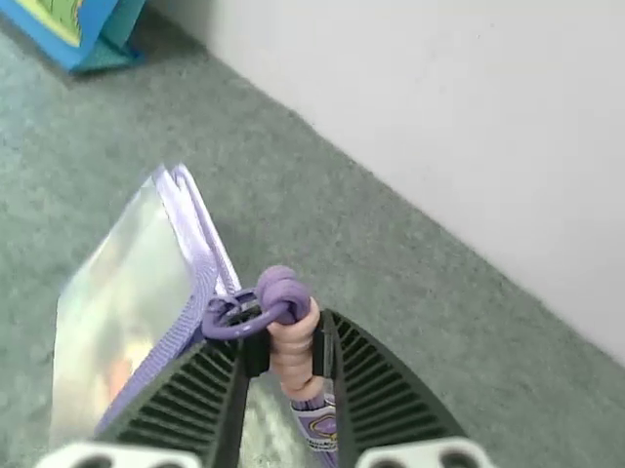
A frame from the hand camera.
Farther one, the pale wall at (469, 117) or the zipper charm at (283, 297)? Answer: The pale wall.
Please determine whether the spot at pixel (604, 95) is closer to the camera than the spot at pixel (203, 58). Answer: Yes.
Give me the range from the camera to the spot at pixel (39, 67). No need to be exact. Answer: 433 millimeters.
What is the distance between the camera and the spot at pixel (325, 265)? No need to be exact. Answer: 388 millimeters.
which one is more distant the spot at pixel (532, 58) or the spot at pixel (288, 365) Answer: The spot at pixel (532, 58).
